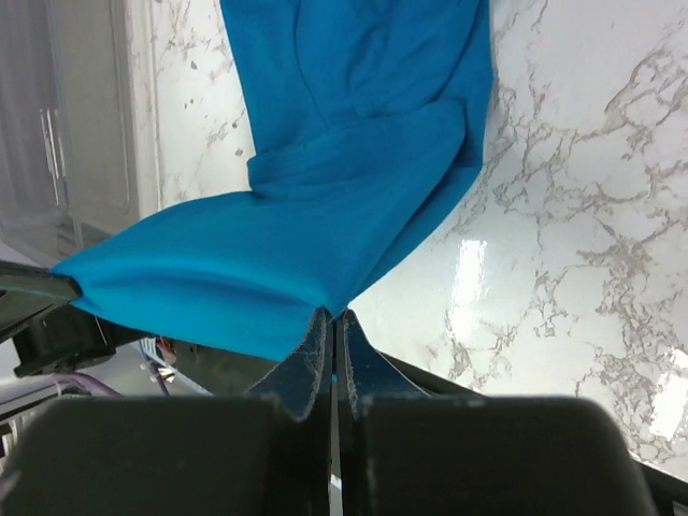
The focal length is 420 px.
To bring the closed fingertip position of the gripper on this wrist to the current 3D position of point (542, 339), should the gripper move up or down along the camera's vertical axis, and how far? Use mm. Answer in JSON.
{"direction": "down", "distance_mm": 29}

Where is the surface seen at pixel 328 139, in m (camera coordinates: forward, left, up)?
(0.302, 0.010, 0.086)

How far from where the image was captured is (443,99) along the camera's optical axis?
0.255 m

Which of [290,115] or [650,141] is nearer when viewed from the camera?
[650,141]

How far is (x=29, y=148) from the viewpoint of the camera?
2.077 feet

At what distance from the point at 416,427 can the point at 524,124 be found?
0.818 ft

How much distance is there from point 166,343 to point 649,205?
520mm

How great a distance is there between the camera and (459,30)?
0.797 ft

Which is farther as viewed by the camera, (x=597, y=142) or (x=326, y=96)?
(x=326, y=96)

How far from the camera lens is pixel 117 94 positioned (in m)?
0.506

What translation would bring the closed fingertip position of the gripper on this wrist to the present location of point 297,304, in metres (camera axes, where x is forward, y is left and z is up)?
(0.011, 0.015, 0.003)

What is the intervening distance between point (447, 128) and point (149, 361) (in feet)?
1.724

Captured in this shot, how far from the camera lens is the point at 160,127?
467 mm

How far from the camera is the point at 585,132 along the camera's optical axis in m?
0.224

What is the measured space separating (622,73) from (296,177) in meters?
0.209

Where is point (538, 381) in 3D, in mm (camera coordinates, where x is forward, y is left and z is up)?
(265, -125, -78)

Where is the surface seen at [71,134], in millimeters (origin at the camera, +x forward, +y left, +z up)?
(606, 394, 181)

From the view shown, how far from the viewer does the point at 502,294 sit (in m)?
0.269

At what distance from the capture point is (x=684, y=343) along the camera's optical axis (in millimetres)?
215

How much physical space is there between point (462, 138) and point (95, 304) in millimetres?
238

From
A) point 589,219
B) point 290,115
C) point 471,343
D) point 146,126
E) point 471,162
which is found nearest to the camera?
point 589,219

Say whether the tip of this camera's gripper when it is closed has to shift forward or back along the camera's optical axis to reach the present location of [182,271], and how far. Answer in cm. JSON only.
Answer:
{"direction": "forward", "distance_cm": 4.6}

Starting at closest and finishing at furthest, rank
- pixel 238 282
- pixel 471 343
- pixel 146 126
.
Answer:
pixel 238 282
pixel 471 343
pixel 146 126

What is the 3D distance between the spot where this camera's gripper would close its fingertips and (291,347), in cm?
3.2

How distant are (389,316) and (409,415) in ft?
0.973

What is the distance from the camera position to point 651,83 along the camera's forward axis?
20.3 centimetres
